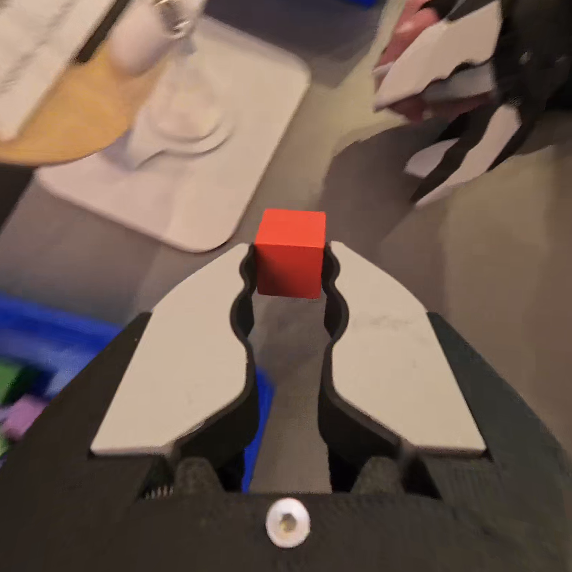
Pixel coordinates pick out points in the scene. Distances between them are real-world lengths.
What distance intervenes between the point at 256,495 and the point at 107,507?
0.076ft

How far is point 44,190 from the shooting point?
0.284 meters

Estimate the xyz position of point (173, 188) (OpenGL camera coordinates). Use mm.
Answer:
(-94, 83, -296)

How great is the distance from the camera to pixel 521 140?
9.39 inches

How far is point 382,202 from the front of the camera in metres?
0.325

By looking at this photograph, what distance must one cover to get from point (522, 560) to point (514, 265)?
340 mm

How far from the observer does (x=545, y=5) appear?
0.208 metres

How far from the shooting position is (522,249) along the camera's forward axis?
33.2 centimetres

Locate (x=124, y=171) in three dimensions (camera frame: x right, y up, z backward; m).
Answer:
(-0.134, 0.095, -0.294)

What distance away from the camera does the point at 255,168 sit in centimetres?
31.2

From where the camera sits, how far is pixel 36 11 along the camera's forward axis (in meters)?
0.111

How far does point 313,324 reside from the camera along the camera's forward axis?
286mm

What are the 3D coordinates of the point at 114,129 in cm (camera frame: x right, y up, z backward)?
(-6.5, 6.0, -13.5)

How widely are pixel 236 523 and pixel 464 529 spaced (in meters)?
0.031

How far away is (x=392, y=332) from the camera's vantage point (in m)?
0.087
